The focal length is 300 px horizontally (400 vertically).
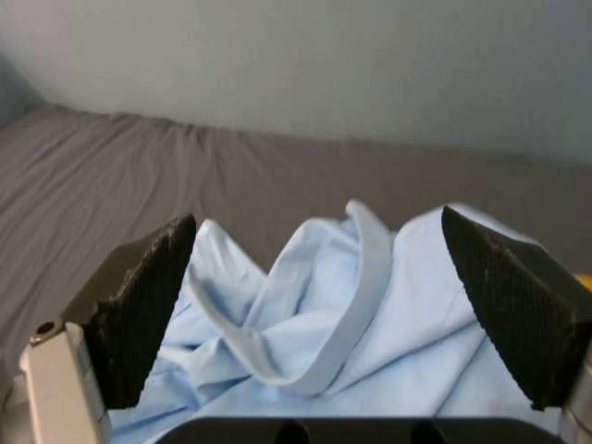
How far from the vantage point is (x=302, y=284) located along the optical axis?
38.0 centimetres

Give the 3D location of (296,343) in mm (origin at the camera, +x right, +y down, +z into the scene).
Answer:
(4, 98, 329)

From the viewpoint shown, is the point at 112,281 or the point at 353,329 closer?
the point at 112,281

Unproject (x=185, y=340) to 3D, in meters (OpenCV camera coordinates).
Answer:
(-0.127, 0.104, 0.357)

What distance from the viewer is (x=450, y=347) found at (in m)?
0.291

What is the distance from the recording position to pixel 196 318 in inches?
14.20

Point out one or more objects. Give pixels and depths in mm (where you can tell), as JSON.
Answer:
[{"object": "collar-like band", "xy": [362, 278]}, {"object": "crumpled light-blue shirt", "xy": [342, 334], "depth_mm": 307}]

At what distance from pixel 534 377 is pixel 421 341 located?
231 millimetres

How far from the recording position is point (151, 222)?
560mm

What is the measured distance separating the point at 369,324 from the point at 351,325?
25 millimetres

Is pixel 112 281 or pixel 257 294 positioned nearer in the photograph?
pixel 112 281

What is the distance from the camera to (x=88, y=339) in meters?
0.071

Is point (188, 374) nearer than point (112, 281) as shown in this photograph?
No

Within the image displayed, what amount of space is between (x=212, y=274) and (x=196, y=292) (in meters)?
0.054

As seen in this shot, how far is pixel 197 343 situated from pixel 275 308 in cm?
9.6

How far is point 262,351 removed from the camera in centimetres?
33.4

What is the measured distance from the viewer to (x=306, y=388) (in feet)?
0.975

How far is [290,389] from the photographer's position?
0.300 m
